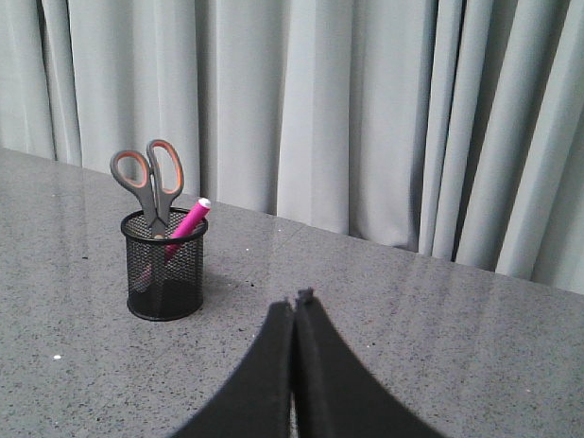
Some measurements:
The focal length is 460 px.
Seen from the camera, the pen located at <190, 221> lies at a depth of 52 cm.
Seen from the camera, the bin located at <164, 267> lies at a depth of 47 cm.
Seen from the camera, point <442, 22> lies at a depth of 61 cm.
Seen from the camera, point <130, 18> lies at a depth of 80 cm.
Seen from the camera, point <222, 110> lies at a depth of 75 cm.
